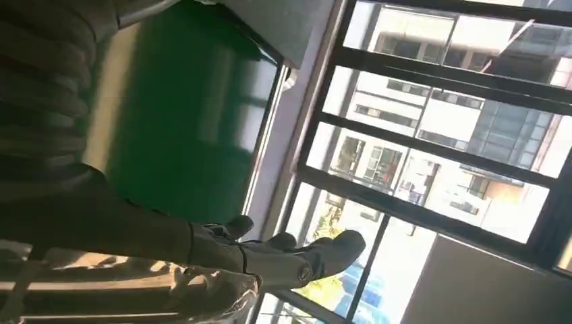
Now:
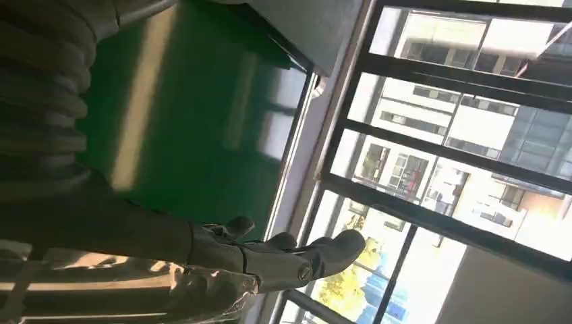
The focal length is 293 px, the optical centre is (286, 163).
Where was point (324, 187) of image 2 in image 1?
[301, 180]
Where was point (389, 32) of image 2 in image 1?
[363, 25]
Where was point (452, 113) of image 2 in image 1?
[423, 106]
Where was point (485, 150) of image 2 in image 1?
[454, 142]
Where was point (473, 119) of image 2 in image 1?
[443, 113]
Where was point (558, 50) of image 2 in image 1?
[519, 47]
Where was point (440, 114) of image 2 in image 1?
[411, 107]
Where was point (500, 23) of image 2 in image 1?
[466, 20]
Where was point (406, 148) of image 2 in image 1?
[380, 141]
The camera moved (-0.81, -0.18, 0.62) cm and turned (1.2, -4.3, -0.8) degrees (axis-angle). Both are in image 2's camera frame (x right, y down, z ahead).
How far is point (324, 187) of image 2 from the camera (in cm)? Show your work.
In image 1: (301, 180)
Lens distortion: small
With the camera's turn undone = (301, 180) rotated by (-1.2, 4.3, 0.8) degrees = (323, 187)
Disparity in x = 323 - 324 = -1 px, too small to triangulate
Depth ≈ 253.8 cm
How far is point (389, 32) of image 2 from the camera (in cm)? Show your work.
In image 1: (363, 25)
Lens distortion: small
With the camera's turn undone = (363, 25) rotated by (-1.2, 4.3, 0.8) degrees = (388, 31)
Disparity in x = 388 - 389 = -1 px, too small to triangulate
Depth ≈ 259.0 cm
